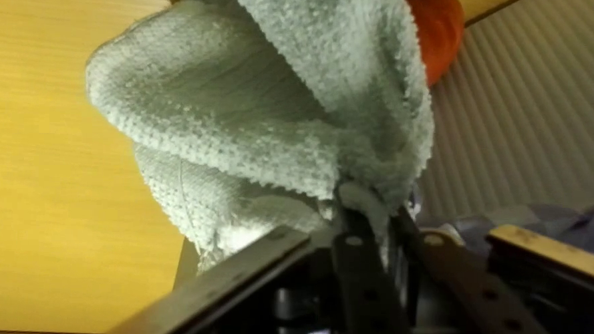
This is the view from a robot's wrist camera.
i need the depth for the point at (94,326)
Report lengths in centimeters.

67 cm

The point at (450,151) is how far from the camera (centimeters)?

25 cm

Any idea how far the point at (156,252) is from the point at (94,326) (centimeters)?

23 cm

